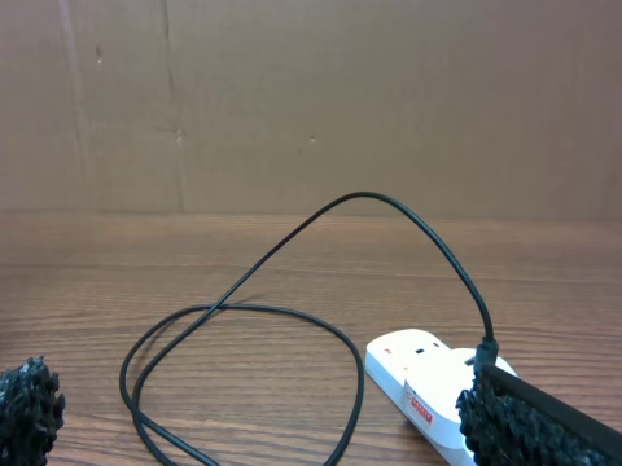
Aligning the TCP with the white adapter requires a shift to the right.
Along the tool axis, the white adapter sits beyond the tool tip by 14.2 cm.
